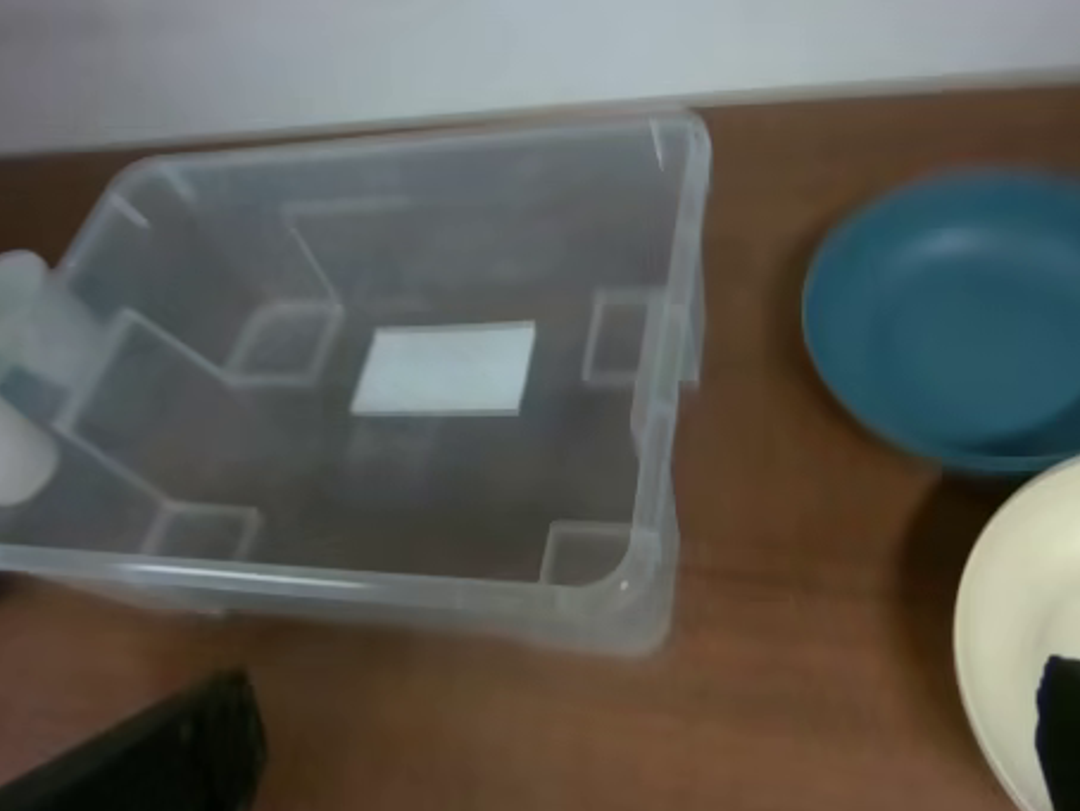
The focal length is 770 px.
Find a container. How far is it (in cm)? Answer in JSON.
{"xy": [355, 415], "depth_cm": 53.0}
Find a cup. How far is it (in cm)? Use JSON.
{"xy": [1, 462], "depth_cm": 42.2}
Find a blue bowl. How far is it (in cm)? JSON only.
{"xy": [1005, 305], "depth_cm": 46.4}
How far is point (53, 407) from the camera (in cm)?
45.0
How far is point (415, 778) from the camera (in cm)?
39.7
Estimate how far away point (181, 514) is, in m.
0.51
